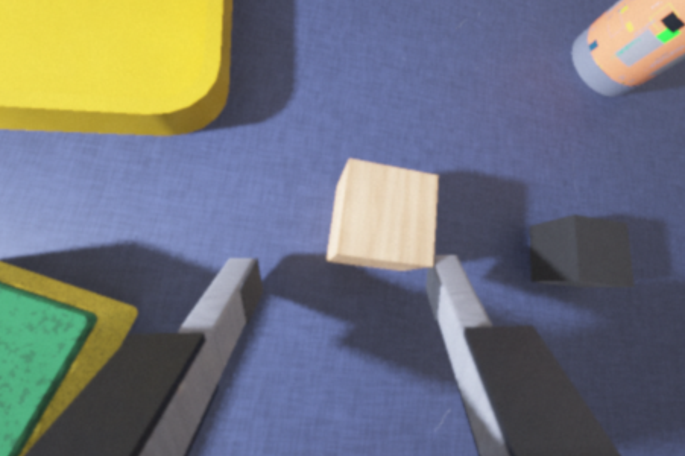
The cube at (580, 253) or the block at (383, 218) — which is the hand nearer to?
A. the cube
B. the block
-> B. the block
Using the camera on my hand, how far up or down is pixel (198, 12) from where I point?
A. 123 mm down
B. 123 mm up
-> B. 123 mm up
Which gripper-frame move puts the fingers right at pixel (678, 357)?
A. 221 mm left, 87 mm up and 22 mm forward
B. 221 mm right, 87 mm down and 22 mm forward
C. 221 mm right, 87 mm up and 22 mm forward
D. 221 mm left, 87 mm down and 22 mm forward
-> B. 221 mm right, 87 mm down and 22 mm forward
Is pixel (198, 12) left or right of the gripper, and by how much?
A. 87 mm left
B. 87 mm right
-> A. 87 mm left
How far must you still advance to be level with pixel (198, 12)?
A. 168 mm
B. 27 mm
C. 50 mm
D. 92 mm
-> D. 92 mm
